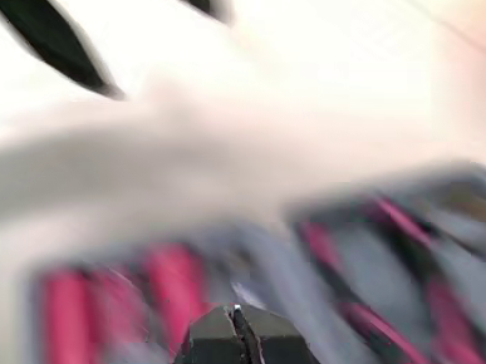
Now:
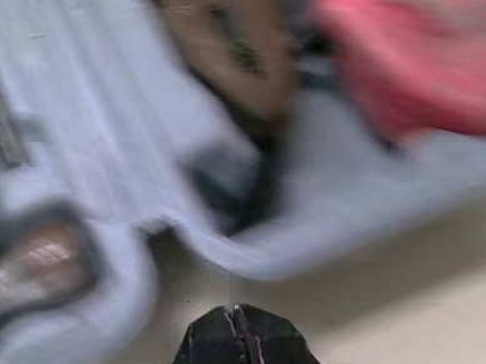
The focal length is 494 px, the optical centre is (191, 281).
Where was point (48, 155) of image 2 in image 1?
out of view
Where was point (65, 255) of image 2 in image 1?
out of view
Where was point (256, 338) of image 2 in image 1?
on the gripper
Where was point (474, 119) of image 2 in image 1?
out of view
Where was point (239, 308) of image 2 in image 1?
on the gripper
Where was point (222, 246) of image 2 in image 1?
out of view
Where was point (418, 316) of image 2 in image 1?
out of view
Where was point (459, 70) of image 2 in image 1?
out of view
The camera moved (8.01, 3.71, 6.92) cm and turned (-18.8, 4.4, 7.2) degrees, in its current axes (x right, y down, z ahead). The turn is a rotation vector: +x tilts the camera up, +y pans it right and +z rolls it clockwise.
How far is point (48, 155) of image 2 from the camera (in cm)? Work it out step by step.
Match in image 1: out of view, so can't triangulate
Depth by eye ≈ 10.8 cm
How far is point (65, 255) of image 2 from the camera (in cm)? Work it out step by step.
Match in image 1: out of view, so can't triangulate
Depth by eye ≈ 10.0 cm
